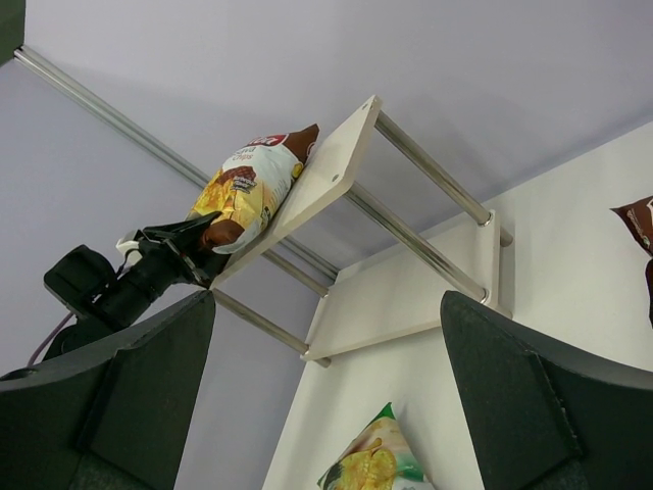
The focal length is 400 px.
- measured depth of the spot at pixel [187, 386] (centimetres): 12.3
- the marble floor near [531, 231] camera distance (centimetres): Not found.
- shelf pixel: [336, 175]
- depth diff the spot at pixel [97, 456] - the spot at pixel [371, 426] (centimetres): -52.6
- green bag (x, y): [372, 466]
